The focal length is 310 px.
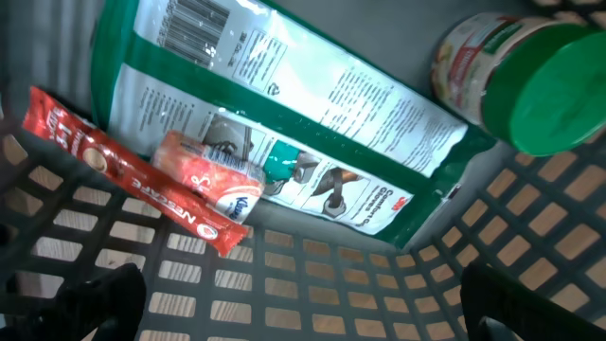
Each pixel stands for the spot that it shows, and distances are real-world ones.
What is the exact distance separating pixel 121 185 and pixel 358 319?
0.631ft

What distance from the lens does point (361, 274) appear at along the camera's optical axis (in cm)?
26.6

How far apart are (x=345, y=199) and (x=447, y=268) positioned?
0.119 meters

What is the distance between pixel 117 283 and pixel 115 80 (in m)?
0.155

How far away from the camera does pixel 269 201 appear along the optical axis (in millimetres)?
256

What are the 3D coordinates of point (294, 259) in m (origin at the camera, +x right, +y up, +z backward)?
(-0.007, -0.071, -0.247)

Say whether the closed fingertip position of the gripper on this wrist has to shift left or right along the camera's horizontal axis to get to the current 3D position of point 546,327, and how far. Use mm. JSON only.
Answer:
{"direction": "right", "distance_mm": 52}

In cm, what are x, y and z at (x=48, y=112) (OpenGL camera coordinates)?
(-15.5, 3.6, -18.4)

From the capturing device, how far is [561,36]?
0.143m

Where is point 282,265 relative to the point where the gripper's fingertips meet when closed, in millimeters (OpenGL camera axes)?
(-16, -39, -141)

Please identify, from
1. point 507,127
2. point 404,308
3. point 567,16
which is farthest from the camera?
point 404,308

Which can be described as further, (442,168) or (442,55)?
(442,168)

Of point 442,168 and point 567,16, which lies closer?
point 567,16

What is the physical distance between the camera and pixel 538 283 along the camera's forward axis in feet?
0.716

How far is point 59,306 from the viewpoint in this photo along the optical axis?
2.65 inches

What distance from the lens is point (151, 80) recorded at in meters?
0.191

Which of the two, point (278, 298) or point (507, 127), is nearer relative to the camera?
point (507, 127)

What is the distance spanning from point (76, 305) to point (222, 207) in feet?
0.484

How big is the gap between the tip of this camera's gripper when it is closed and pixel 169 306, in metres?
0.122

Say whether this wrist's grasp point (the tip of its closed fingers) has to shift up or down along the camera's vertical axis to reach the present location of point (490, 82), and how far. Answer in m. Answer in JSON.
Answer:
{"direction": "up", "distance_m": 0.080}

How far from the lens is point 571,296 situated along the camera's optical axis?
0.200 metres

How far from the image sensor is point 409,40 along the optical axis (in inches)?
8.08

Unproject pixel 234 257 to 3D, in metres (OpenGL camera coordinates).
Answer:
(-0.051, -0.063, -0.223)

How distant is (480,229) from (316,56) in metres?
0.202

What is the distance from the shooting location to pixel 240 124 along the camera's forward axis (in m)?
0.214

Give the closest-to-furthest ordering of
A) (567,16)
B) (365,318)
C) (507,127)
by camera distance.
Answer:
(507,127) < (567,16) < (365,318)

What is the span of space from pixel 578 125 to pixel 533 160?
8.7cm
